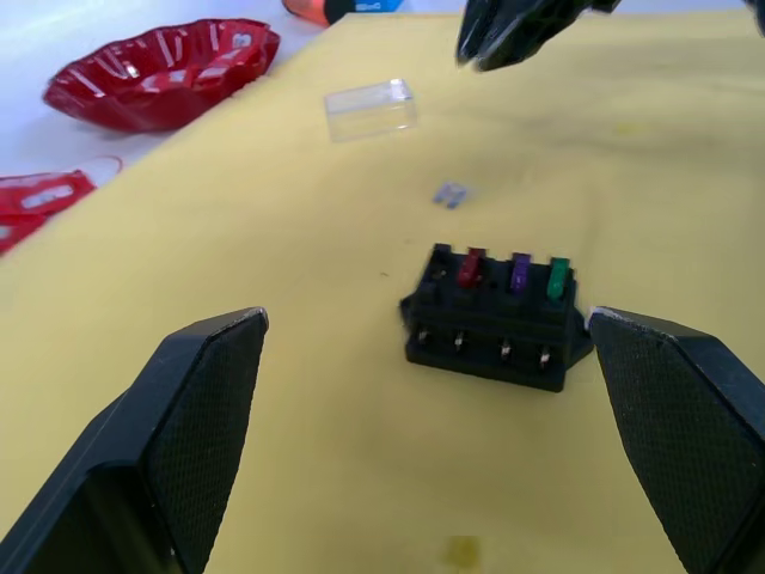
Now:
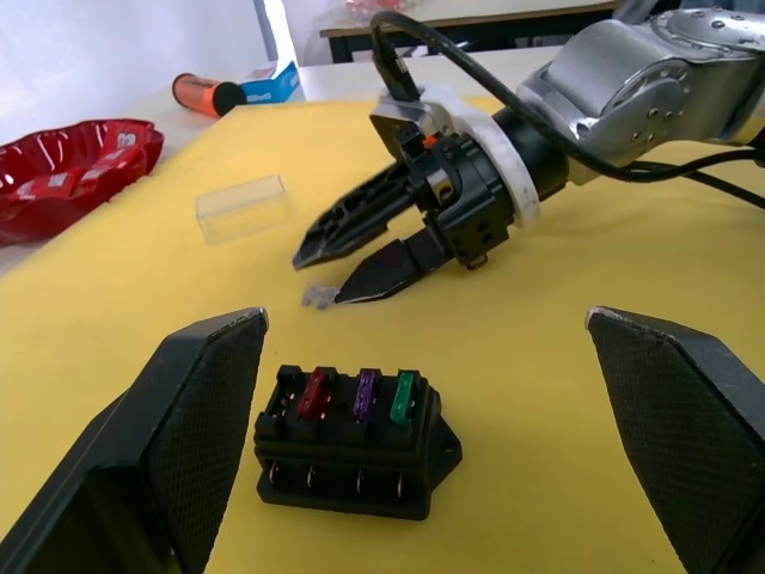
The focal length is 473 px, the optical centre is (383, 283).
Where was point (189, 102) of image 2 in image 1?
[296, 8]
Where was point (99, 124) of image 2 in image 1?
[215, 24]
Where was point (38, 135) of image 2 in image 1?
[159, 31]
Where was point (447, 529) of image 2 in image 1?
[585, 400]
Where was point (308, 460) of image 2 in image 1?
[460, 326]
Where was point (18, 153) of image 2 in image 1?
[142, 47]
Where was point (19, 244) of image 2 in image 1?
[148, 133]
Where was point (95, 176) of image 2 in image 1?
[214, 73]
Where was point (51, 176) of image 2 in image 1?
[171, 72]
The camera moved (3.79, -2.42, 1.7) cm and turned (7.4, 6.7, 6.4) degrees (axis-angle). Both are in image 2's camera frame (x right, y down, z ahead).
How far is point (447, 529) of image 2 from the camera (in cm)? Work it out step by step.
In image 1: (585, 400)
Lens distortion: small
Corrected for the turn = (585, 400) rotated by (-7.4, -6.7, -6.4) degrees = (544, 440)
Parallax in x = 544 - 447 = 97 px
Pixels from centre = 544 - 383 = 161 px
Depth = (focal length · move right - pixels from centre · move ahead) / parallax = (473 · 3.79 - 161 · 1.7) / 97 = (1792.67 - 273.7) / 97 = 1518.97 / 97 = 15.7 cm
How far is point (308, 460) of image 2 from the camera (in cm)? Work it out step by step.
In image 1: (460, 326)
Lens distortion: small
Corrected for the turn = (460, 326) rotated by (-7.4, -6.7, -6.4) degrees = (413, 382)
Parallax in x = 413 - 308 = 105 px
Pixels from centre = 413 - 383 = 30 px
Depth = (focal length · move right - pixels from centre · move ahead) / parallax = (473 · 3.79 - 30 · 1.7) / 105 = (1792.67 - 51) / 105 = 1741.67 / 105 = 16.6 cm
